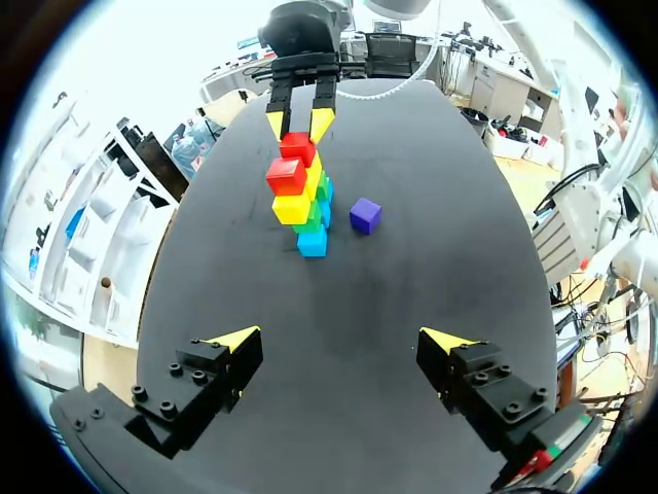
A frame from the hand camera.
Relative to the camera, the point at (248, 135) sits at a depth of 47.4 centimetres.
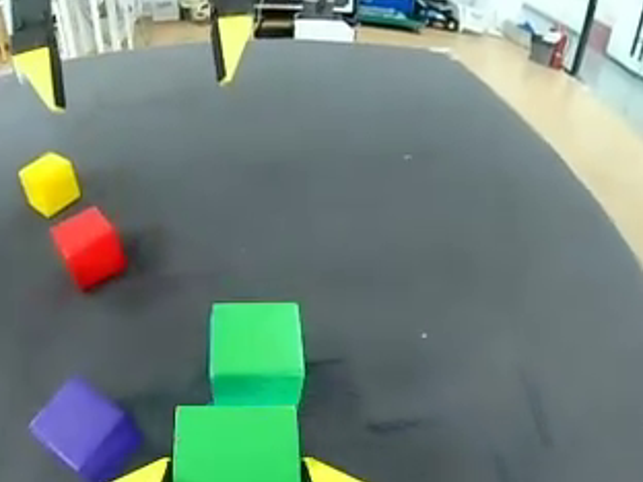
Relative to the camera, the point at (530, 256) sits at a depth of 28.2 centimetres.
